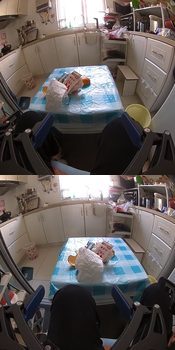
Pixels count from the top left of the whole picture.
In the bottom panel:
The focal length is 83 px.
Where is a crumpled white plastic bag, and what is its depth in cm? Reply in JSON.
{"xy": [89, 268], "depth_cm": 34.2}
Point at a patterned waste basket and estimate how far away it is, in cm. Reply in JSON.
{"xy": [31, 252], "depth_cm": 119.4}
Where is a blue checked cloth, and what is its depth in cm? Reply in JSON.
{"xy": [125, 269], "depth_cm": 38.3}
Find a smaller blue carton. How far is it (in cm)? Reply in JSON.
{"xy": [90, 245], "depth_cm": 48.3}
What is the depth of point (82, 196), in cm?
136.5
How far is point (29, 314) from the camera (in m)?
0.060
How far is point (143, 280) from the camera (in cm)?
30.5
